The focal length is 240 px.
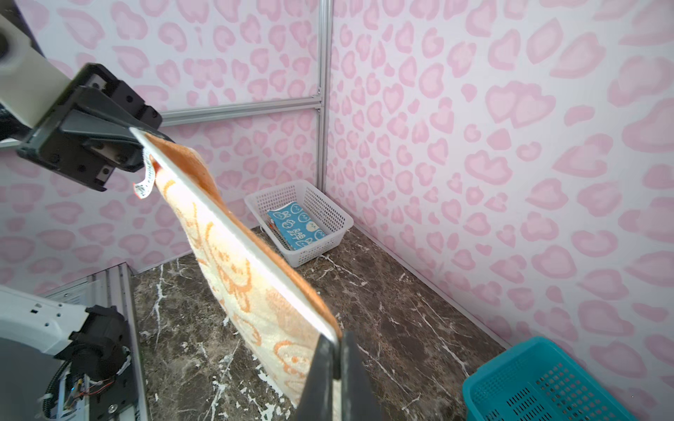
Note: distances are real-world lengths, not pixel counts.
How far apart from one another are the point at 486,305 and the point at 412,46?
0.670 meters

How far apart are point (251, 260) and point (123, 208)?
30.88 inches

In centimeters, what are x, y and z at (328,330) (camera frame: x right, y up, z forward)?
(-0.3, -4.2, 8.8)

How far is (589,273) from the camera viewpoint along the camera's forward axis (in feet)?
1.501

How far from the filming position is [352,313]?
0.642 metres

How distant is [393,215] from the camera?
2.666 ft

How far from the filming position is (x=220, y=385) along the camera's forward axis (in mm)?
496

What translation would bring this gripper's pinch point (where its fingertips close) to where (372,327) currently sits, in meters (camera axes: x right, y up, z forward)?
(0.099, -0.235, 0.521)

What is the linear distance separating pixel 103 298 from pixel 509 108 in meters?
1.075

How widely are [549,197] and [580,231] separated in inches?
3.04

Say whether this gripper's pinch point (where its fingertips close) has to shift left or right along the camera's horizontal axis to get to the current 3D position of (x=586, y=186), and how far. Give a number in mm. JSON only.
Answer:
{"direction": "right", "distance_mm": 456}

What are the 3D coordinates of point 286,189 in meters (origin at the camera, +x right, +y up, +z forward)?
(-0.198, 0.079, 0.952)

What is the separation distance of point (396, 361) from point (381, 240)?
0.409 metres

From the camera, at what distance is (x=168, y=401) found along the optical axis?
471 mm

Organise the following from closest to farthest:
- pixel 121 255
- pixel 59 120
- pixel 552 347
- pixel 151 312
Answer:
pixel 59 120, pixel 552 347, pixel 151 312, pixel 121 255

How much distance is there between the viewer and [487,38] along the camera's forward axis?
0.479 metres

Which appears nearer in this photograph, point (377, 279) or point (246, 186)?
point (377, 279)

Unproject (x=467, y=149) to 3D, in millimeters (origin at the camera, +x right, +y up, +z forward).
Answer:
(319, 137, 568)

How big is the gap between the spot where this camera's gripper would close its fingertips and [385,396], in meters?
0.527

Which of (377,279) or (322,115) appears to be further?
(322,115)

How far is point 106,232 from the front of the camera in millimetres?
666

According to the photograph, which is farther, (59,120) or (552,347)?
(552,347)

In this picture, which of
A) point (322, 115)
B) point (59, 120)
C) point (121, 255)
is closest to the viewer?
point (59, 120)

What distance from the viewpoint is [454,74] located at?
1.785ft

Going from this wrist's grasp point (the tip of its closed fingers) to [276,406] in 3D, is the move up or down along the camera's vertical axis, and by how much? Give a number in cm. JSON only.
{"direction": "down", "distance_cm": 32.0}

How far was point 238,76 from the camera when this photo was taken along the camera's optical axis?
700 mm

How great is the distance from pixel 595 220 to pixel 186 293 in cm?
94.1
